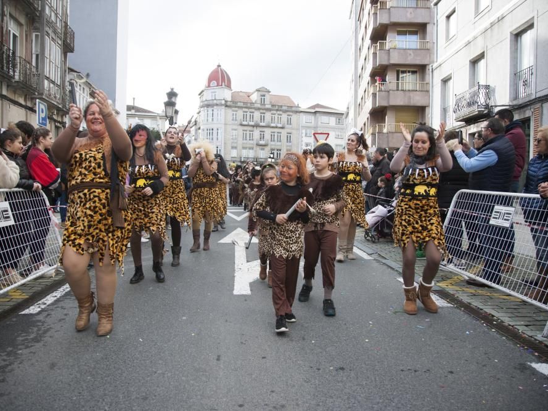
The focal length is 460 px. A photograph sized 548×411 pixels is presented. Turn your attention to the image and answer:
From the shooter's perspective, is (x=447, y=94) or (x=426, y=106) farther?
(x=426, y=106)

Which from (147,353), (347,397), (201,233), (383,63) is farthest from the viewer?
(383,63)

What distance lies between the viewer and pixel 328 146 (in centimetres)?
509

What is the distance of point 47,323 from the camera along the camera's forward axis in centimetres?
432

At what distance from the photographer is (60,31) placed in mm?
26620

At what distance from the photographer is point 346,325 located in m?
4.43

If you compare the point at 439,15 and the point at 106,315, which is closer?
the point at 106,315

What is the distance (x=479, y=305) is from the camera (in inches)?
201

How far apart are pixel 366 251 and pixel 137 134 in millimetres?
4962

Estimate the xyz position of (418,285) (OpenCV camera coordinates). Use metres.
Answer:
(1.67, 0.92, 5.35)

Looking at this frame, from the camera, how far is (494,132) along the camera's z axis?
20.1ft

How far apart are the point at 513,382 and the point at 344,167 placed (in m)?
4.93

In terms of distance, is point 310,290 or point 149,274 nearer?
point 310,290

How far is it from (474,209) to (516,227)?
0.67 metres

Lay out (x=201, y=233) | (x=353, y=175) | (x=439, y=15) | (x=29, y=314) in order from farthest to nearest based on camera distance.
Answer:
1. (x=439, y=15)
2. (x=201, y=233)
3. (x=353, y=175)
4. (x=29, y=314)

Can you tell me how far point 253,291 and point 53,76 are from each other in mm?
24740

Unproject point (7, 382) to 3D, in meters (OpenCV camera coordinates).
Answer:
(-1.80, 1.19, 3.07)

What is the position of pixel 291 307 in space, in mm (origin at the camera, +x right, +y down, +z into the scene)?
(193, 1105, 5013)

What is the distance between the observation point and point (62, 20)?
1070 inches

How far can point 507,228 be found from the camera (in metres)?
5.25

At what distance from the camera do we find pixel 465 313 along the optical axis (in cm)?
481

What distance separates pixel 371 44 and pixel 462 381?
38348mm

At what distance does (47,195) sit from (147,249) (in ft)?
8.54
